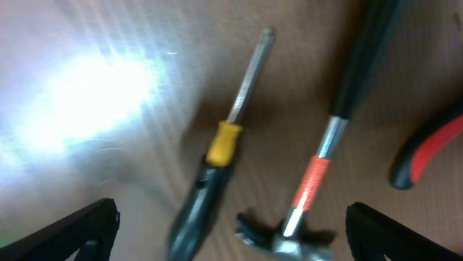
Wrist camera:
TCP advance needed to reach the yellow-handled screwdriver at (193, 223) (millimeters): 28
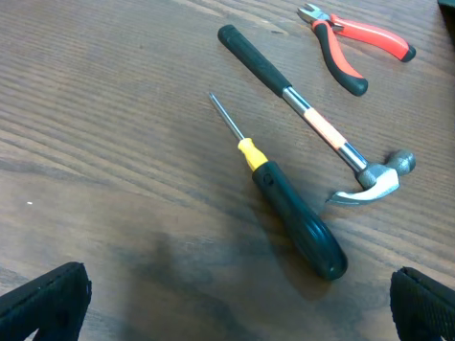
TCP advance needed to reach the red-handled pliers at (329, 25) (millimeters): 234
